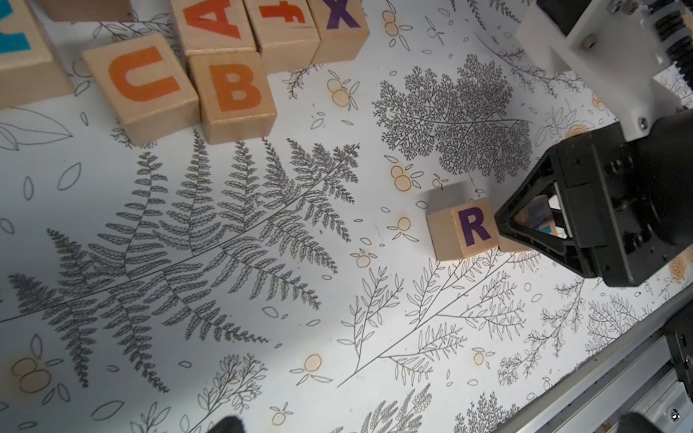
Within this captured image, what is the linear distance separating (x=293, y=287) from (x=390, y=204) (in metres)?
0.073

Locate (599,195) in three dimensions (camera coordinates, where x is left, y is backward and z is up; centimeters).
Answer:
(-11.0, -14.6, 0.9)

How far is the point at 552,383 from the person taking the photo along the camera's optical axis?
0.254 m

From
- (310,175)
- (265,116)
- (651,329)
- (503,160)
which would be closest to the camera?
(265,116)

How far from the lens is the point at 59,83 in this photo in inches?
7.20

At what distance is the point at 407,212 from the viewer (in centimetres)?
23.7

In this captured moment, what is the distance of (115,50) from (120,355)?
117 mm

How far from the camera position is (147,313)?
19.0cm

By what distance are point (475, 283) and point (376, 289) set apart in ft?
0.239

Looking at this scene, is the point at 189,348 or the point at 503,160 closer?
the point at 189,348

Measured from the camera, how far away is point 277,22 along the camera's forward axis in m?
0.195

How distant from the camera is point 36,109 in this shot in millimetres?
190

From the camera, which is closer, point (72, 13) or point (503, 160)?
point (72, 13)

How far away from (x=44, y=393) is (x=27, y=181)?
8.0 cm

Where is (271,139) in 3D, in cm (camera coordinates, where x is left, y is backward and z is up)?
(3.7, -21.7, 3.9)

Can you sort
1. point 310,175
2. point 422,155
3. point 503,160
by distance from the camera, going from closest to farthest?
point 310,175 < point 422,155 < point 503,160

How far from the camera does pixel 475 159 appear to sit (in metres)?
0.260

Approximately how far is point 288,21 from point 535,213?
0.552 ft

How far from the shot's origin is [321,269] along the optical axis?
216 millimetres

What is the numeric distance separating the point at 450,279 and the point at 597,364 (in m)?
0.160

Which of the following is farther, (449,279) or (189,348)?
(449,279)

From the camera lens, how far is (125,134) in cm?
19.8

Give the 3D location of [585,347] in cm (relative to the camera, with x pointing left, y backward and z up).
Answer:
(-18.9, -26.8, -9.8)
